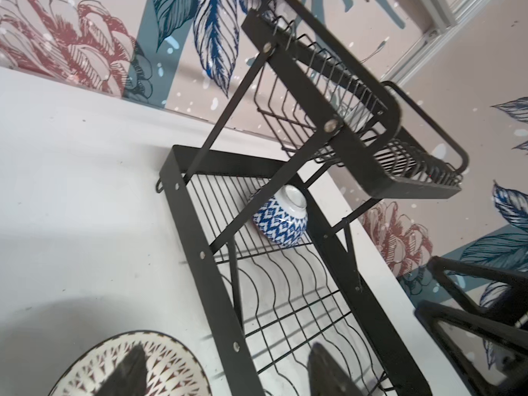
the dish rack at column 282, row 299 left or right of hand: right
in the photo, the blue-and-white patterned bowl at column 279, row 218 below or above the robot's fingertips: above
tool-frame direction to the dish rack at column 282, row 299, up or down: down
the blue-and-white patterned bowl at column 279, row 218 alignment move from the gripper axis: right 0.088m, then down 0.117m
